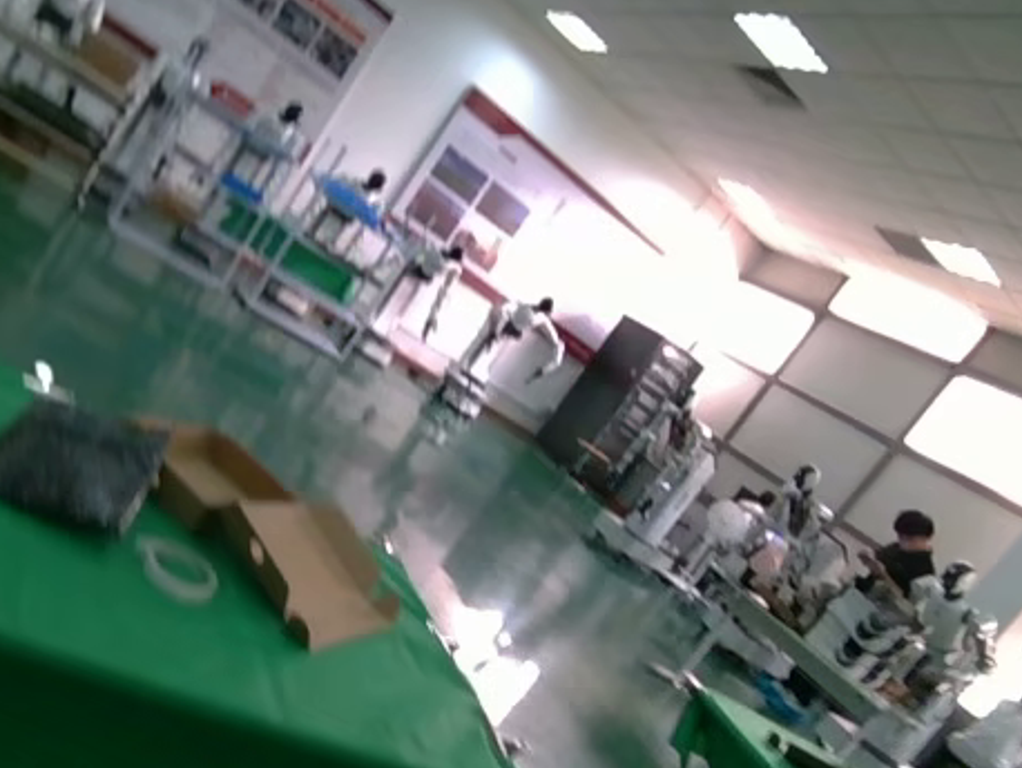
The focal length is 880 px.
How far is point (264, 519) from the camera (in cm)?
113.3
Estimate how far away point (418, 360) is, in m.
8.500
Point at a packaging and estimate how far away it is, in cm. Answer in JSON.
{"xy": [304, 550], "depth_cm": 117.5}
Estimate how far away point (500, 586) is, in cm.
484.6
